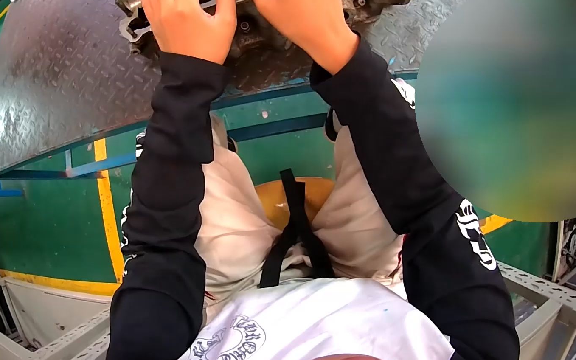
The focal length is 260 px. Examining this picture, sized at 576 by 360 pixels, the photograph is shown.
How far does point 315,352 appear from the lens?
0.202 m

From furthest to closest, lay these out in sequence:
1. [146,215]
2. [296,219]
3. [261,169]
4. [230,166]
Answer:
[261,169], [296,219], [230,166], [146,215]

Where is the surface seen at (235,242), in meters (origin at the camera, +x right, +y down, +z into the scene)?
(-0.082, 0.100, 0.400)

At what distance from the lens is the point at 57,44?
363 mm

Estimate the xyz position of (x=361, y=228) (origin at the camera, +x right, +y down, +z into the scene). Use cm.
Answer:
(11.1, 7.2, 37.8)

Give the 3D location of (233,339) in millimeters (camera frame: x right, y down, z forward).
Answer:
(-49, 160, 220)

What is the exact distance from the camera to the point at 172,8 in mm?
183

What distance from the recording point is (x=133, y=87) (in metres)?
0.371

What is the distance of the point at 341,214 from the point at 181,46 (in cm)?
33.0

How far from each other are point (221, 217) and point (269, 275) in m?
0.133

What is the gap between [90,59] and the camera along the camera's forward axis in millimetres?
370

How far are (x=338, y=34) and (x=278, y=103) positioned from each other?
2.837 ft

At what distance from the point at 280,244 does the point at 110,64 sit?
1.538ft

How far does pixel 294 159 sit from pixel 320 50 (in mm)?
687

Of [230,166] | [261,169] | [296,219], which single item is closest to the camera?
[230,166]

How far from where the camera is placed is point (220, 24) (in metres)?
0.212

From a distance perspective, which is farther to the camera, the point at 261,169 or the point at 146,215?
the point at 261,169

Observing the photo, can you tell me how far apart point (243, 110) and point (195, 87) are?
0.862 m

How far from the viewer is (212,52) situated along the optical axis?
22.4cm

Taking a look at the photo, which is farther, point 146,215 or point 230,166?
point 230,166

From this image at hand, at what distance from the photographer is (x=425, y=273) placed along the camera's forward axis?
25.1cm

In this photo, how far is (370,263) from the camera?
1.296 feet
